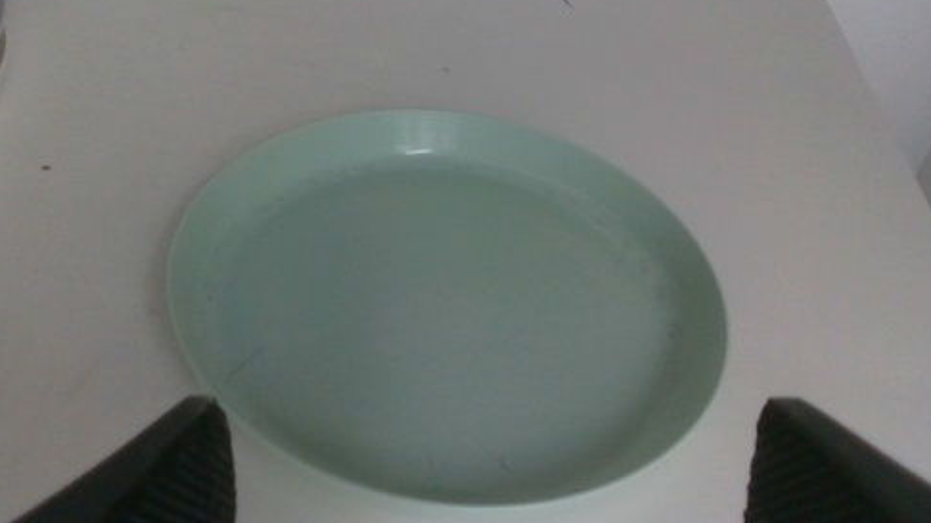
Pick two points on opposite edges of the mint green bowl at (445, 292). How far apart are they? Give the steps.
Actual span ~ 19.0 cm
Edge pixels: (174, 239), (719, 375)
Span in pixels = sqrt((719 - 174)**2 + (375 - 239)**2) = 562 px
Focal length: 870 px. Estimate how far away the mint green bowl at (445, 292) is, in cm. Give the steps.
Distance = focal length * actual span / span in pixels = 870 * 19.0 / 562 = 29.4 cm
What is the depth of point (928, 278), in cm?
36.7
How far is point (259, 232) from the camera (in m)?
0.325
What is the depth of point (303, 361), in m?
0.284
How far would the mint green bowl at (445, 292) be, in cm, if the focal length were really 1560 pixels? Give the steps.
Distance = focal length * actual span / span in pixels = 1560 * 19.0 / 562 = 52.7 cm
